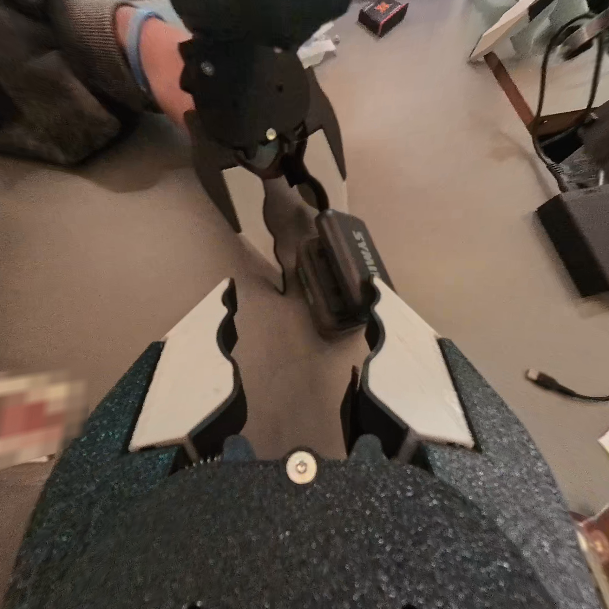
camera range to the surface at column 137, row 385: 7.3cm
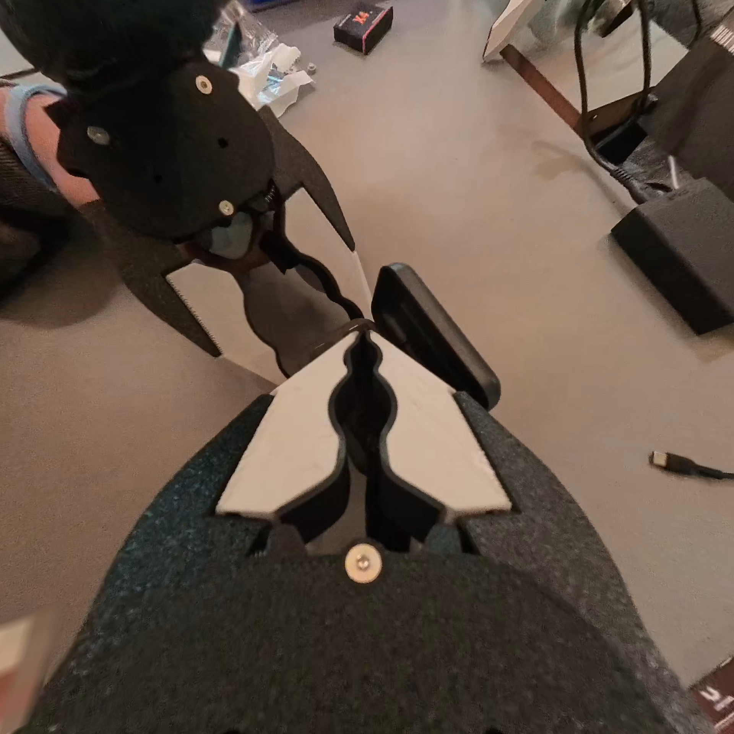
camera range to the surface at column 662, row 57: 31.6cm
